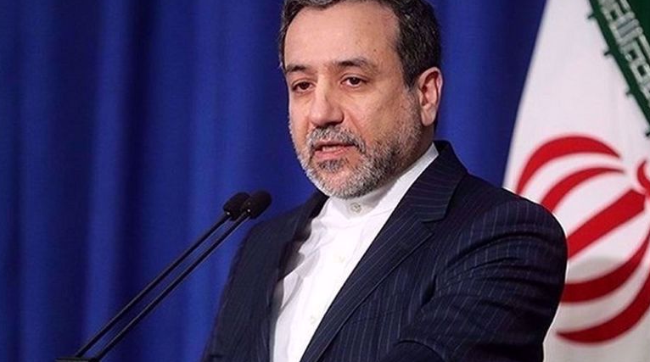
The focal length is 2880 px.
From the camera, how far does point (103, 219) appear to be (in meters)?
7.72

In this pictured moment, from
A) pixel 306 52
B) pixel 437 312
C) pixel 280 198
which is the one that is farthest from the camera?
pixel 280 198

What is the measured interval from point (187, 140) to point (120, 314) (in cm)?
260

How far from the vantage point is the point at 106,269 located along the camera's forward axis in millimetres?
7679

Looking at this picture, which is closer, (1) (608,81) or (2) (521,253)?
(2) (521,253)

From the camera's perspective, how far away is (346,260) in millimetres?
5544

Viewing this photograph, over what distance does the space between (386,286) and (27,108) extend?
3.14 meters

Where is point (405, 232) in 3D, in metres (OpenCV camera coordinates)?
(0.14, 0.09, 5.20)

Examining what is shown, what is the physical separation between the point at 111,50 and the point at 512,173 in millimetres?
1656

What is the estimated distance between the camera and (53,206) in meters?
7.93

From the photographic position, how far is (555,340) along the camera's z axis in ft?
20.3

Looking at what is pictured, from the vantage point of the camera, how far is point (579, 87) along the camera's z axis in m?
6.44

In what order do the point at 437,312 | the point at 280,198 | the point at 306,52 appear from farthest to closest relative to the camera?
1. the point at 280,198
2. the point at 306,52
3. the point at 437,312

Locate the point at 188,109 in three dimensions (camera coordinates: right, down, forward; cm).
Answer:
(-37, -19, 776)

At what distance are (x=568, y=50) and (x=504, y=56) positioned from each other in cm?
54

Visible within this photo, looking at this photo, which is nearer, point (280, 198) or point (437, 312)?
point (437, 312)

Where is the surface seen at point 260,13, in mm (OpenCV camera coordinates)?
(-172, -444, 7638)

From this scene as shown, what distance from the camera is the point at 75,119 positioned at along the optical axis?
797 centimetres

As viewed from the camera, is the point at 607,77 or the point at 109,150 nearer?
the point at 607,77

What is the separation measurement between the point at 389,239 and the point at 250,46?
8.14ft

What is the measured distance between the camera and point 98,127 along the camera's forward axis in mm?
7869

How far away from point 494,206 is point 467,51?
2.01 metres

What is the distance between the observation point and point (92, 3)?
806 cm
